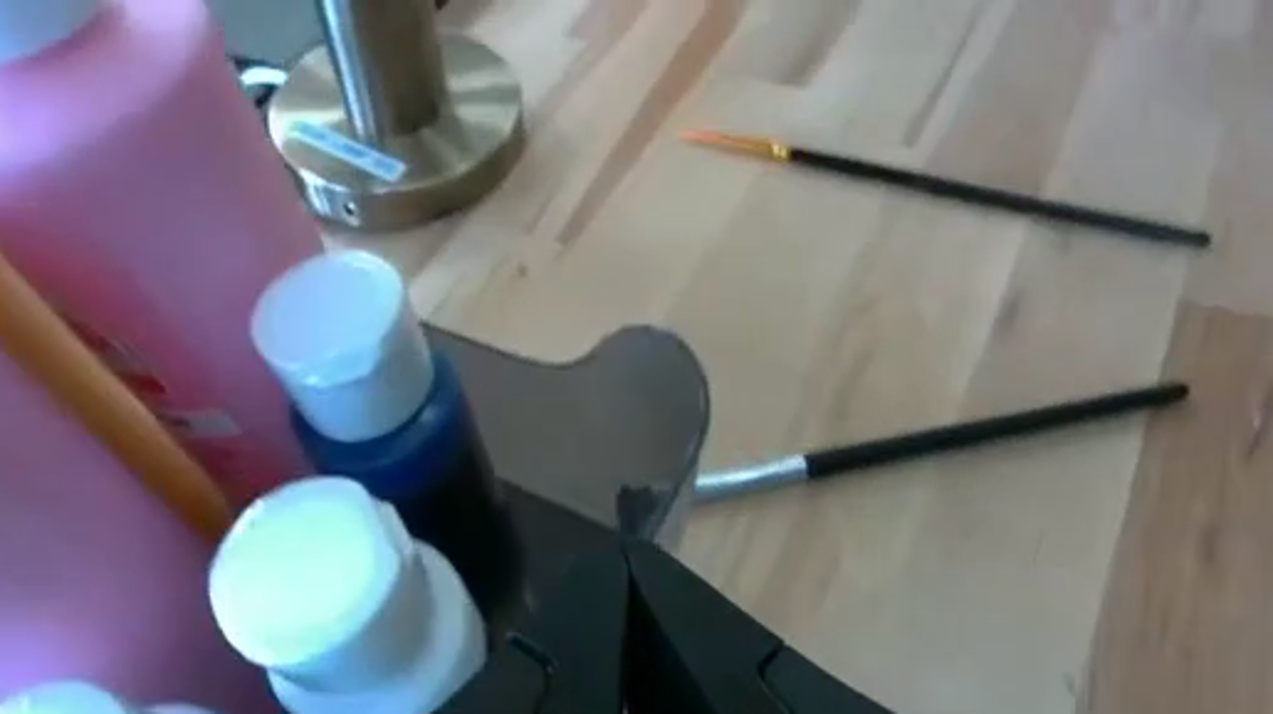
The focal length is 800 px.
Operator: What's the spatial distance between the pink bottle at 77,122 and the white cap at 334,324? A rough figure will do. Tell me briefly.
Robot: Somewhere around 4 cm.
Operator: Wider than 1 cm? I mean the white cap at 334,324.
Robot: Yes
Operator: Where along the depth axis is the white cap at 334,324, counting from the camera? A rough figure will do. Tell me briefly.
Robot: That's 13 cm.
